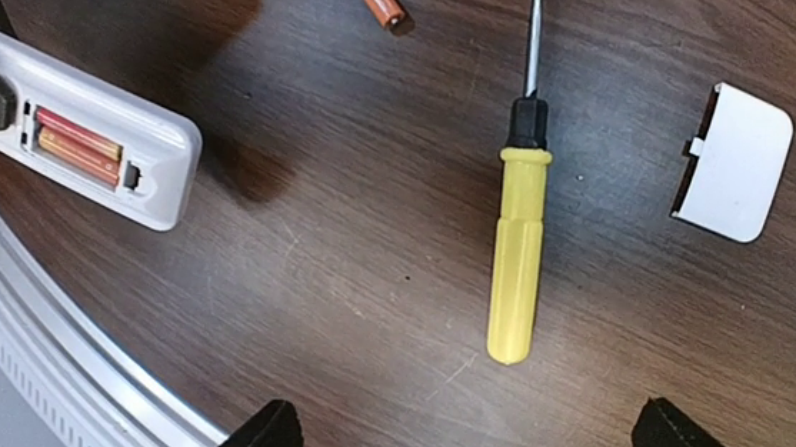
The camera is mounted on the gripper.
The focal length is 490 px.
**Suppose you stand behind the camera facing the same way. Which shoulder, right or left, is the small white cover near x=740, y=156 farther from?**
left

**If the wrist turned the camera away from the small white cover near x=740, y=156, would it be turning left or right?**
left

